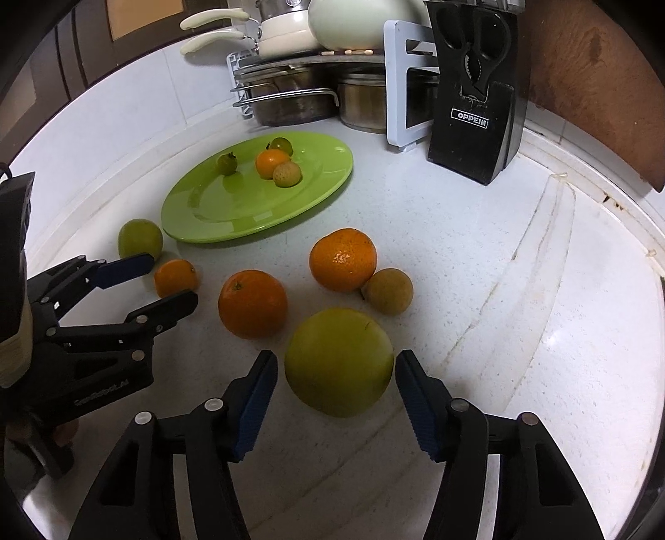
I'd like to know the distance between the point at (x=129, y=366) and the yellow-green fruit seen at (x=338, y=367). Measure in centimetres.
10 centimetres
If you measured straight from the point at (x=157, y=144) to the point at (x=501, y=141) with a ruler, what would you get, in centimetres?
57 centimetres
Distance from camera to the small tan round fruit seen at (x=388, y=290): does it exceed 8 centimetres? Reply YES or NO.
YES
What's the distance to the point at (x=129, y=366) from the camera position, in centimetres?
8 centimetres
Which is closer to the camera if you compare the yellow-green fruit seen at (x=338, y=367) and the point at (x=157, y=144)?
The yellow-green fruit seen at (x=338, y=367)
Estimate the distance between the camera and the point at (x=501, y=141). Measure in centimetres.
19 centimetres
